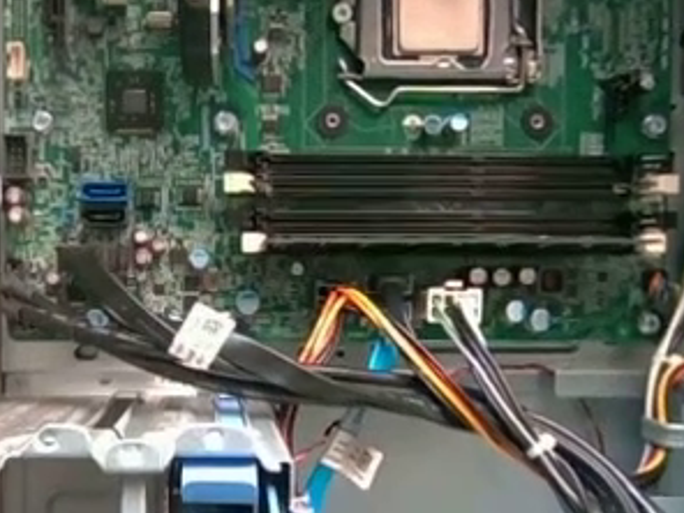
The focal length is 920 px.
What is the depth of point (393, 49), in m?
0.327
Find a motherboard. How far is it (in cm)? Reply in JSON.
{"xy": [336, 35], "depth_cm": 33.0}
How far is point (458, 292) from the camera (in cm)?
31.3
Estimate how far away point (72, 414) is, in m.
0.275
